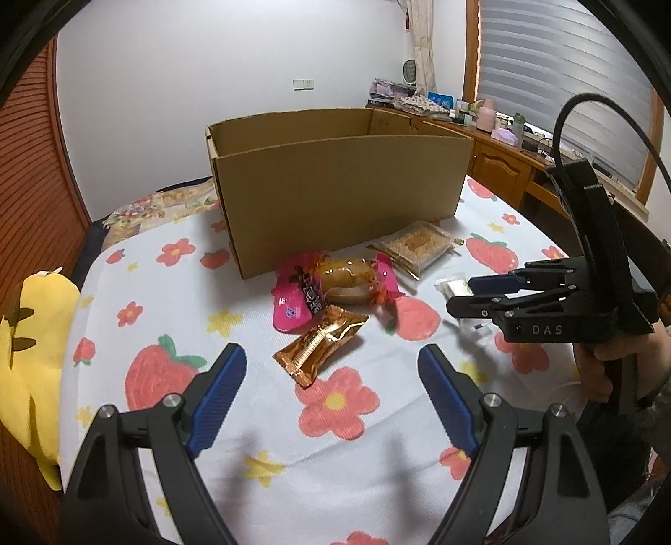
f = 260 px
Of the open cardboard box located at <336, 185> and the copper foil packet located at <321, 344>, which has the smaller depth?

The copper foil packet.

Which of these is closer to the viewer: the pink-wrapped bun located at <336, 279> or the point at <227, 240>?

The pink-wrapped bun located at <336, 279>.

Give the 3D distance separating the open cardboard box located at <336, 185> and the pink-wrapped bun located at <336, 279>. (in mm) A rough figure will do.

About 86 mm.

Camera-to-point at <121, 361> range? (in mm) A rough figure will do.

About 163 mm.

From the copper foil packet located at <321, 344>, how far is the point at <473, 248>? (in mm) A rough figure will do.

About 233 mm.

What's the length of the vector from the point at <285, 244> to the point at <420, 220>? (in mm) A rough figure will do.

About 163 mm.

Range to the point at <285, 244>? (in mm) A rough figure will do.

About 238 mm.

